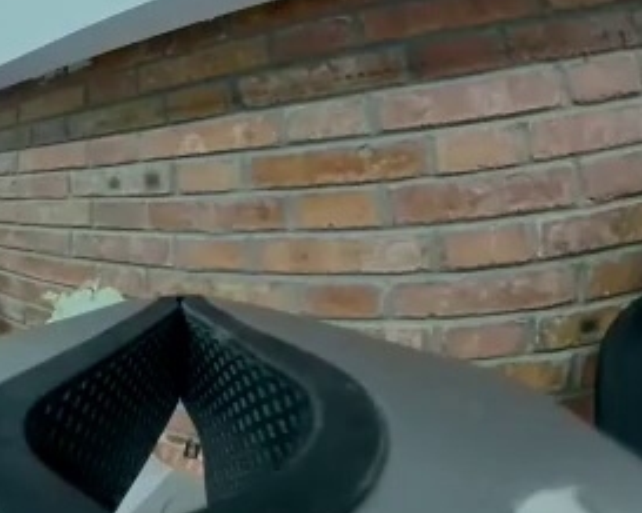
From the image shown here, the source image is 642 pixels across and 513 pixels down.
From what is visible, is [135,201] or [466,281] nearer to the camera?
[466,281]

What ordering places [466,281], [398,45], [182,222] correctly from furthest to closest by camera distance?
[182,222]
[466,281]
[398,45]

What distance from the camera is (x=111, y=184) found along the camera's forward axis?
1.722 feet

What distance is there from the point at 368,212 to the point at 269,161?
0.145 m

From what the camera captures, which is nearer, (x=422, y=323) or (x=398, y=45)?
(x=398, y=45)

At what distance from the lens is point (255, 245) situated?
50.3 cm

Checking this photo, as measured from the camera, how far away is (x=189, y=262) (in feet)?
1.725

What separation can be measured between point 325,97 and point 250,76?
0.112 metres

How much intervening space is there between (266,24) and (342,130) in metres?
0.185

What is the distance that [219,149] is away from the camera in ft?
1.571

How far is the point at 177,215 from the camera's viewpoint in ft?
1.683

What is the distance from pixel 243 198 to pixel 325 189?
0.115m

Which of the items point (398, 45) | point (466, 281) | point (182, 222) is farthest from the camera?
point (182, 222)

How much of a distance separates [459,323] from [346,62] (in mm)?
354

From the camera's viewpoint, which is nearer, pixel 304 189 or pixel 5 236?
pixel 304 189

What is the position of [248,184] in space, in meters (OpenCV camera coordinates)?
(-0.097, -0.096, 0.485)

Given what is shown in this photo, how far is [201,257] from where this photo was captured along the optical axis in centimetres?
52.1

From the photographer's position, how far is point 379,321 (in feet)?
1.631

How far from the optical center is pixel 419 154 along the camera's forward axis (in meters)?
0.444

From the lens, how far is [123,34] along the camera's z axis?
1.246 ft

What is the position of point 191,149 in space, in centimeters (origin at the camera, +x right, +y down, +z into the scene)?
(-18.5, -15.2, 48.6)

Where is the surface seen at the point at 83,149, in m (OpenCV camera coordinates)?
(-0.419, -0.172, 0.521)

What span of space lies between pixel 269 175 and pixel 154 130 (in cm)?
20.6
